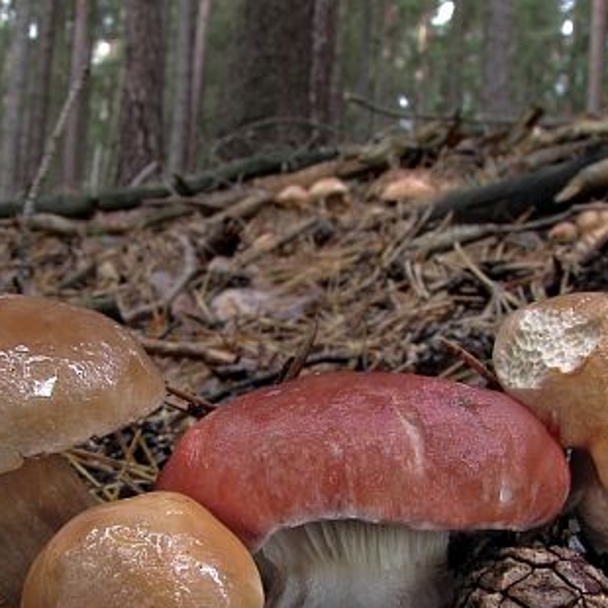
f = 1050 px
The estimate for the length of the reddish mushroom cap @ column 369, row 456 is 63 millimetres.
